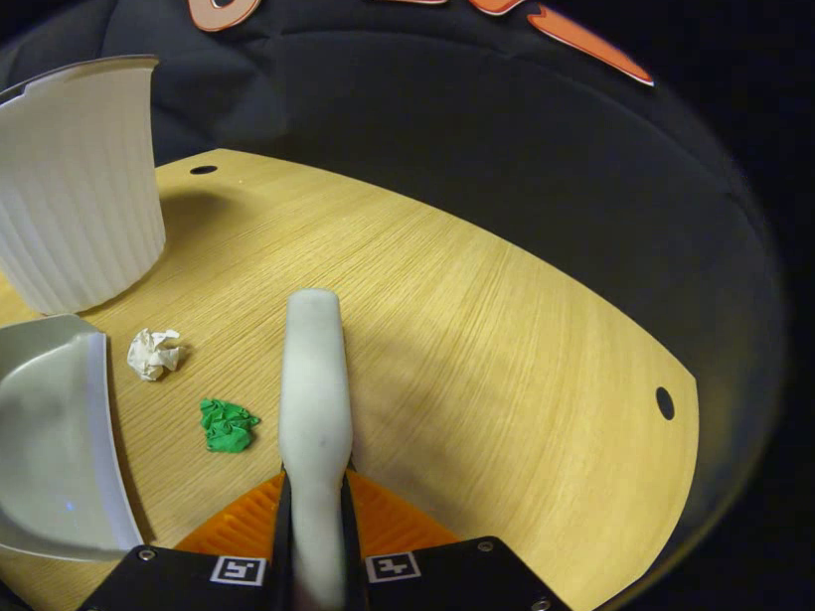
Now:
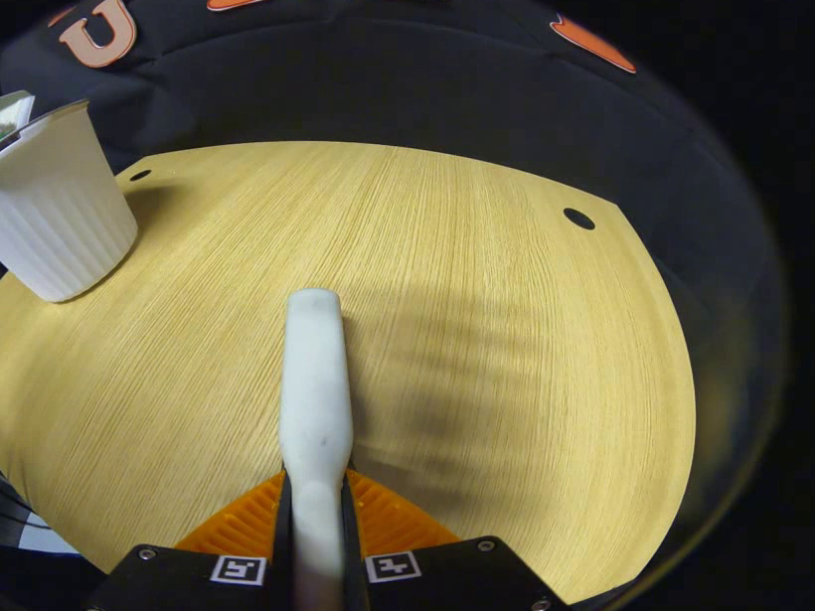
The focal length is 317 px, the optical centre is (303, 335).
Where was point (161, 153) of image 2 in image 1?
[237, 151]
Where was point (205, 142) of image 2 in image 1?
[288, 156]
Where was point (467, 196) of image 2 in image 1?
[561, 329]
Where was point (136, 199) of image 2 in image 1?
[178, 205]
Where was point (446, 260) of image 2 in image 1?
[507, 426]
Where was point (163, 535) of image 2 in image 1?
[61, 598]
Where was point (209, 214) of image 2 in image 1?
[248, 252]
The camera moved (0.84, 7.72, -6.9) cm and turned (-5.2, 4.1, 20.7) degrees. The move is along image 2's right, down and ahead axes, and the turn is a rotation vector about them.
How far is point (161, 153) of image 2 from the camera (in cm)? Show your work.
Match in image 1: (237, 151)
Lens distortion: too large to triangulate
Depth: about 50.3 cm
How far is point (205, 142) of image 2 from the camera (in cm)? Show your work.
Match in image 1: (288, 156)
Lens distortion: too large to triangulate
Depth: about 46.4 cm
